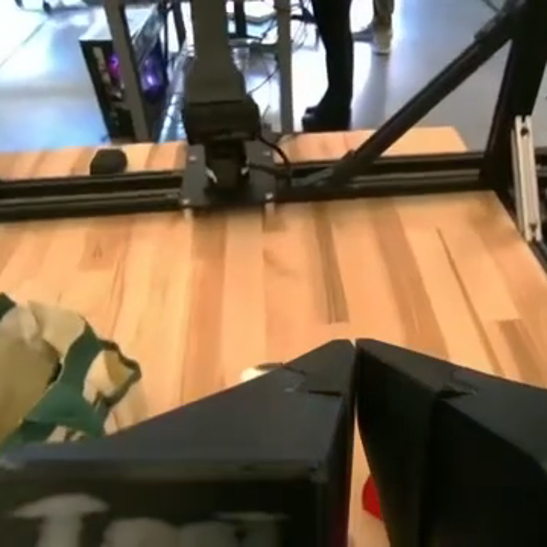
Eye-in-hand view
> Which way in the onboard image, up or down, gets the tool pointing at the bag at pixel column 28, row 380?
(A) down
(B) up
(A)
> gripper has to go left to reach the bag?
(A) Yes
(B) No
(A)
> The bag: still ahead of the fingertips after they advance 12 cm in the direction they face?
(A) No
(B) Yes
(B)
